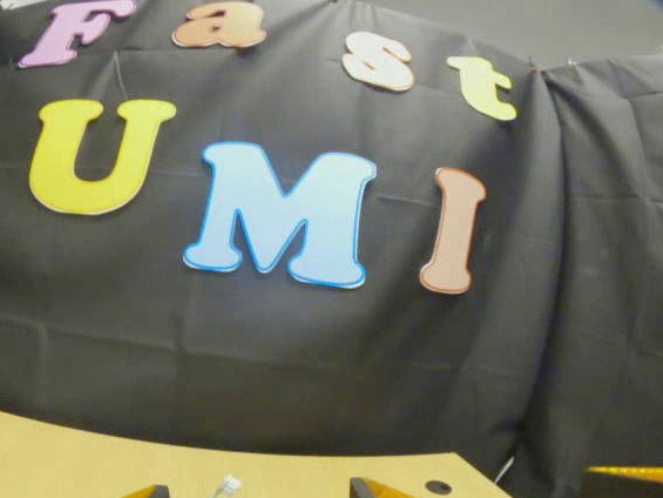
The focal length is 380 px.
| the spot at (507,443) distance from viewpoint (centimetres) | 96 |
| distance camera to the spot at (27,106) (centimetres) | 71 |
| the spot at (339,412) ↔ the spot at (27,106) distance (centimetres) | 126 |
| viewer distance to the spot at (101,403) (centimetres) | 68 |
